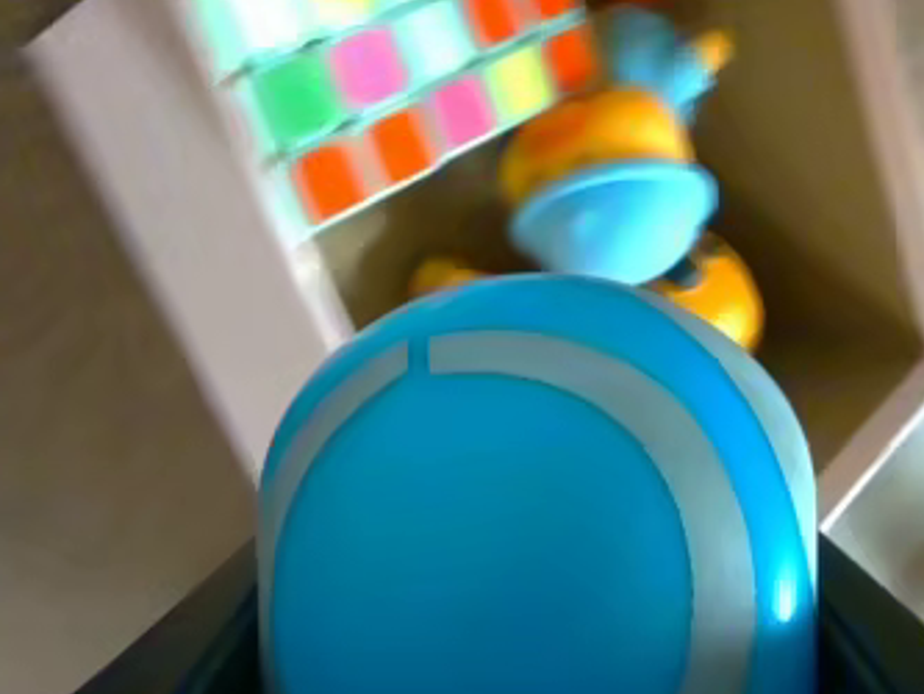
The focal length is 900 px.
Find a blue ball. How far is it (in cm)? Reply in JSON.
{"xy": [536, 551], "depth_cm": 6.6}
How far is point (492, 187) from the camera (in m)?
0.288
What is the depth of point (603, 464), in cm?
6.7
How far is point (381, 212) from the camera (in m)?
0.268
